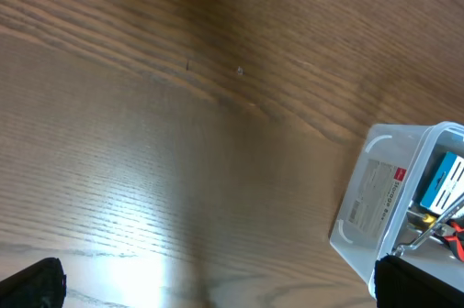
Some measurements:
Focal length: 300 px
### fingertips to the container at (402,148), forward component along the approach axis only, in cm? A rough figure will do.
approx. 21 cm

### fingertips to the pliers at (454,233), forward component along the approach axis only, in cm? A rough figure will do.
approx. 24 cm

### What lateral correction lines the TCP up with the pliers at (454,233), in cm? A rough figure will do.
29 cm right

